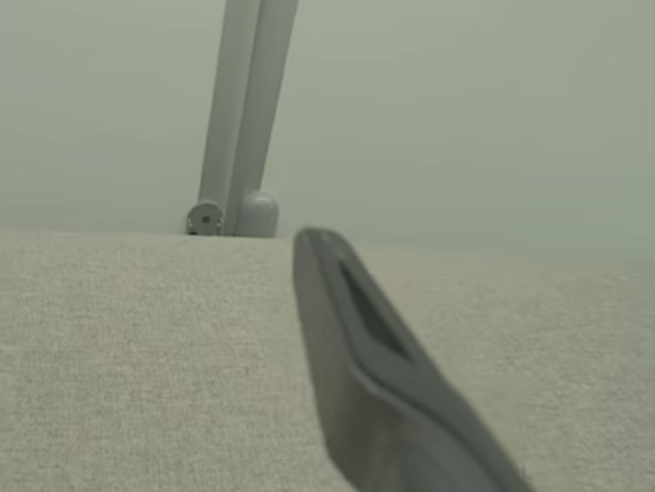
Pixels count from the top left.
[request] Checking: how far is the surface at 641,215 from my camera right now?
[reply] Approx. 980 millimetres.
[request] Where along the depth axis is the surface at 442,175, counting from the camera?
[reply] Approx. 876 millimetres.
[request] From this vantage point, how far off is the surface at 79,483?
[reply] Approx. 275 millimetres.
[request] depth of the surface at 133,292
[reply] Approx. 392 millimetres.
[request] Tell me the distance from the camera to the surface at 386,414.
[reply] Approx. 84 millimetres.
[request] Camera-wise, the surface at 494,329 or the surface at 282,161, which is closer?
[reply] The surface at 494,329.
